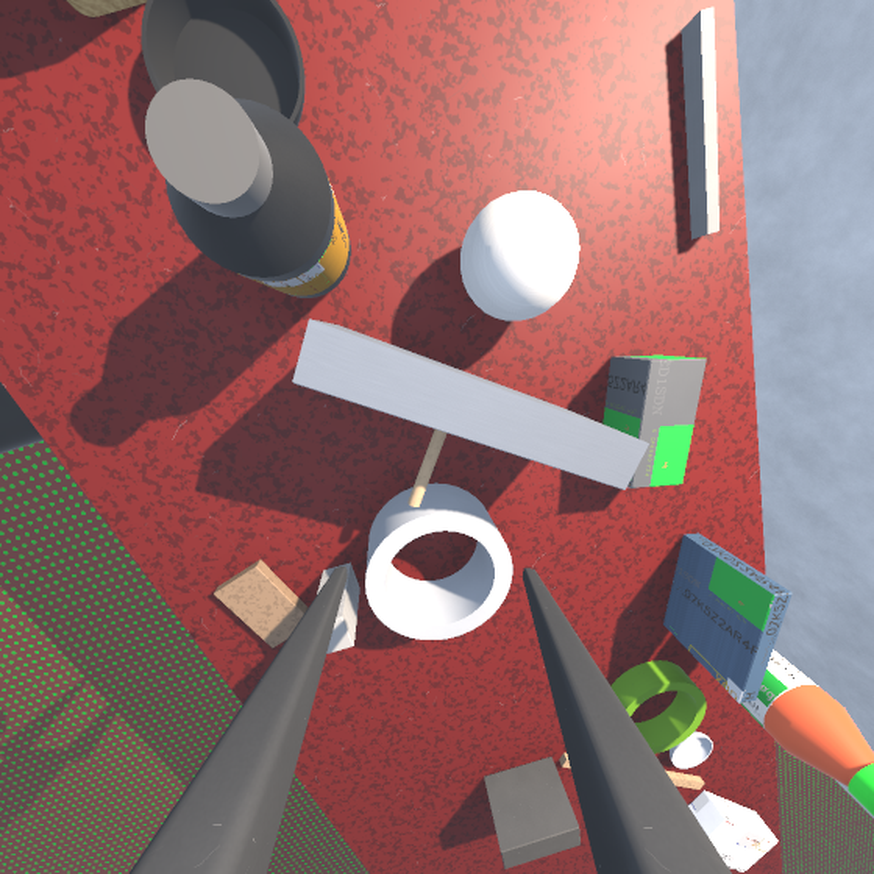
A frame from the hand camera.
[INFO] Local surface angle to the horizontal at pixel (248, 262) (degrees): 55
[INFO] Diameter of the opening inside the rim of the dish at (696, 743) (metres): 0.047
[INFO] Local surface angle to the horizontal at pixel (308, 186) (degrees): 55
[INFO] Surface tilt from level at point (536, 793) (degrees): 90
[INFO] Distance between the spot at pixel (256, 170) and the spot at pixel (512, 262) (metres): 0.117
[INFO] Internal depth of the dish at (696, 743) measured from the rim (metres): 0.008
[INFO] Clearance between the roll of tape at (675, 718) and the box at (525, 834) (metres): 0.072
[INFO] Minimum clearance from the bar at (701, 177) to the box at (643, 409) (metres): 0.080
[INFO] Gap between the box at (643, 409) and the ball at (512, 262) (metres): 0.072
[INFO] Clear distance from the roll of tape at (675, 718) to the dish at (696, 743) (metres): 0.031
